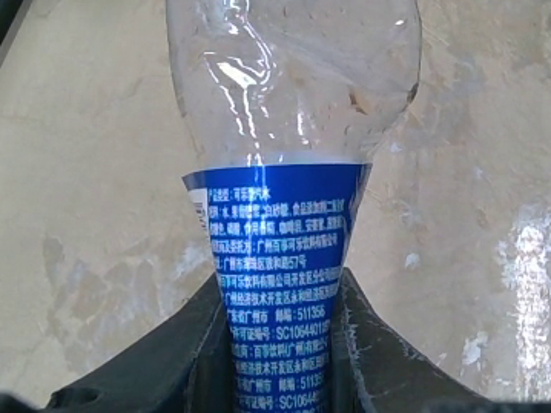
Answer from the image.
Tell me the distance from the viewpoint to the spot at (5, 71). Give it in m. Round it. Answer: 0.46 m
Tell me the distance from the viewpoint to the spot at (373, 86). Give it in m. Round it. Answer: 0.11 m
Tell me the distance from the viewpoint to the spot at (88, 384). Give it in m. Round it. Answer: 0.08 m
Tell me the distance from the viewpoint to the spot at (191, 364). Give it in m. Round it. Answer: 0.09 m
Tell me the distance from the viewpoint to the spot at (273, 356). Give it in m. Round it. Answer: 0.10 m
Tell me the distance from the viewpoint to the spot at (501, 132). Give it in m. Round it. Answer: 0.37 m
